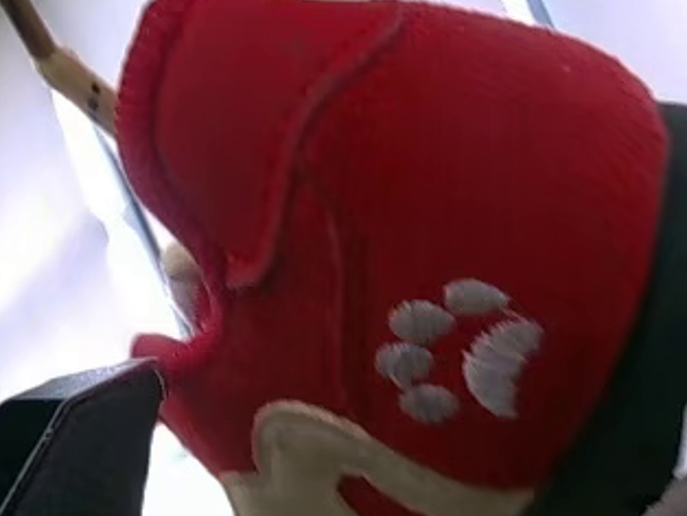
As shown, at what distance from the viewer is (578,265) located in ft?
0.32

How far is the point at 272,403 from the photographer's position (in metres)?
0.12

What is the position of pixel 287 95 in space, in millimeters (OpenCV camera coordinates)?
(-6, -19, 103)

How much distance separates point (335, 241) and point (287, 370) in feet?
0.07

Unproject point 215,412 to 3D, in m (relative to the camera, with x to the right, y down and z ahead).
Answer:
(-0.018, 0.022, 0.122)

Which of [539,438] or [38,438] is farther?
[539,438]

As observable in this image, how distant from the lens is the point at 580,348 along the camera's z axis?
0.10 m

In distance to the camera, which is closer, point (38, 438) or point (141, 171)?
point (38, 438)

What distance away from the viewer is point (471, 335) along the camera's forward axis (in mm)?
102

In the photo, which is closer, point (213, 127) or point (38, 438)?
point (38, 438)

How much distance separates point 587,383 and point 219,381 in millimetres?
50

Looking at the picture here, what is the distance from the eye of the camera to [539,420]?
0.341 ft

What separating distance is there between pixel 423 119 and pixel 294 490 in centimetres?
5.9

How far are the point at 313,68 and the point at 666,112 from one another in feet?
0.14

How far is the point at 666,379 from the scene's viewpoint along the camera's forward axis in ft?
0.33

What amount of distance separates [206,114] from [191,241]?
1.7cm

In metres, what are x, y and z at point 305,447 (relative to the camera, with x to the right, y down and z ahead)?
(-0.005, 0.027, 0.119)

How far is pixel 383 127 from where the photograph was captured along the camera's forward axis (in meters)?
0.10

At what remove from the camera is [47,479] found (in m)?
0.07

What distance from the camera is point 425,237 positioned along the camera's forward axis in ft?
0.33
